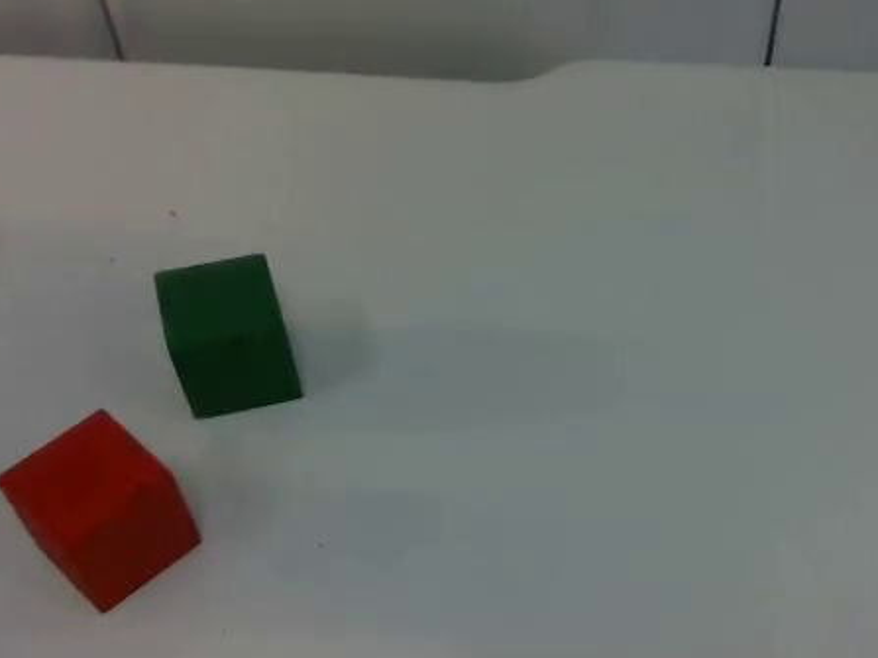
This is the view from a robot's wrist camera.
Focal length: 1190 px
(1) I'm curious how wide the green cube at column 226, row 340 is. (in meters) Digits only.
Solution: 0.049
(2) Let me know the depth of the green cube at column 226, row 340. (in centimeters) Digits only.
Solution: 51.2
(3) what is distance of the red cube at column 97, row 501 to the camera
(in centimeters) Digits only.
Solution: 45.4
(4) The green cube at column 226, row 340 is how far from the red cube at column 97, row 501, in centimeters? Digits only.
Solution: 9.4
